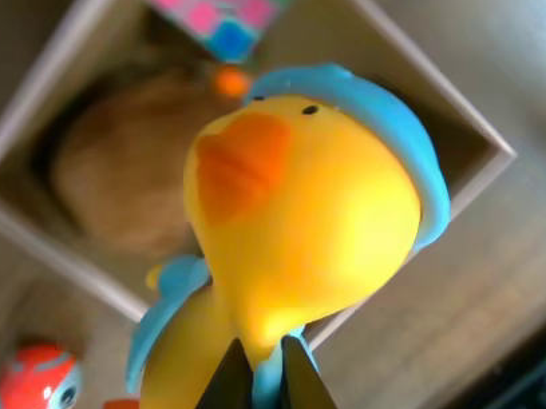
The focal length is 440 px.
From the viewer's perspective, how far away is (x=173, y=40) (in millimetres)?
276

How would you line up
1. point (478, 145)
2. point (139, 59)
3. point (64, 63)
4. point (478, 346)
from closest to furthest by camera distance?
point (64, 63) < point (478, 145) < point (139, 59) < point (478, 346)

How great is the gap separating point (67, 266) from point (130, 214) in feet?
0.133

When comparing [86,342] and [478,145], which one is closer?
[478,145]

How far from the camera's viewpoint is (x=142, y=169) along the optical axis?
0.737 feet

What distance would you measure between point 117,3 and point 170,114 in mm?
57

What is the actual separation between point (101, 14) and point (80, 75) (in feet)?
0.133

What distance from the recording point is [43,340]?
0.348m

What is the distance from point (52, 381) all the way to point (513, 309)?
14.18 inches

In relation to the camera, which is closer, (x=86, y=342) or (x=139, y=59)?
(x=139, y=59)

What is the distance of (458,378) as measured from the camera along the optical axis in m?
0.367

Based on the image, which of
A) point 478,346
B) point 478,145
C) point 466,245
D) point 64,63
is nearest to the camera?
point 64,63

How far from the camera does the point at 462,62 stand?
28.9 centimetres

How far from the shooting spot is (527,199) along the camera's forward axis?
31.9 cm

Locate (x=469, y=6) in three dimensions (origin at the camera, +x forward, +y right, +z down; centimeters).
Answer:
(27.8, 12.6, -12.7)

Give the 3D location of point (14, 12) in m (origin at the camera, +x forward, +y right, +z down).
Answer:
(0.274, -0.166, -0.123)

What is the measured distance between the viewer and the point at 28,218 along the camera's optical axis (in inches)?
8.63

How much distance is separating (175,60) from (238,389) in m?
0.251

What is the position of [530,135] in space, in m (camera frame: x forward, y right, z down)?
(0.305, 0.181, -0.048)

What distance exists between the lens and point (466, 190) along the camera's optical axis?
0.218 metres

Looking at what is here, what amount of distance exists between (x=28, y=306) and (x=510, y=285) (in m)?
0.380

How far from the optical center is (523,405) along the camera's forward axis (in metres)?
0.351

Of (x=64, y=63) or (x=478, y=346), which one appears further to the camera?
(x=478, y=346)
